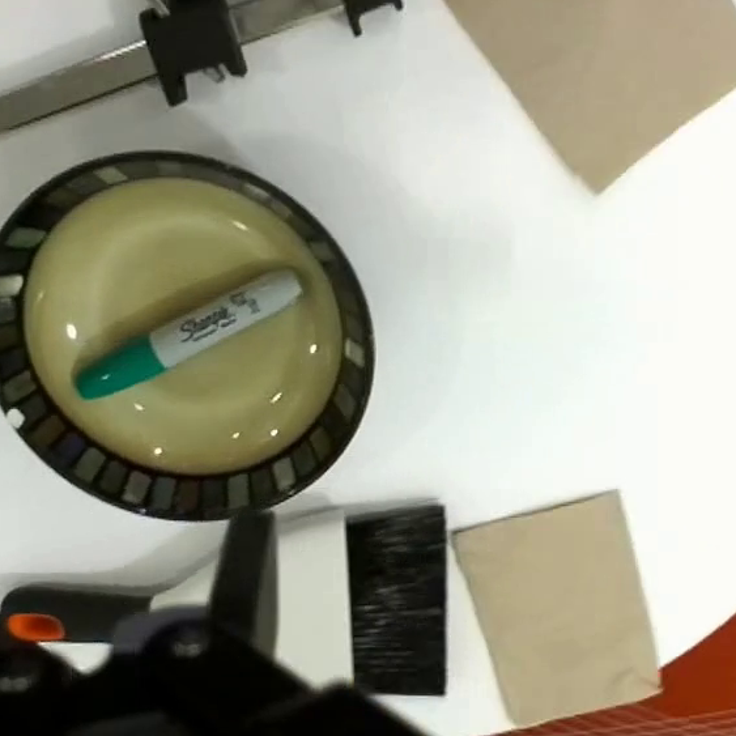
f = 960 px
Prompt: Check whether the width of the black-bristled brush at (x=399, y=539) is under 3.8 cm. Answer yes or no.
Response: No

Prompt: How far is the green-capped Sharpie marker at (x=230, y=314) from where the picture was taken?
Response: 50.9 cm

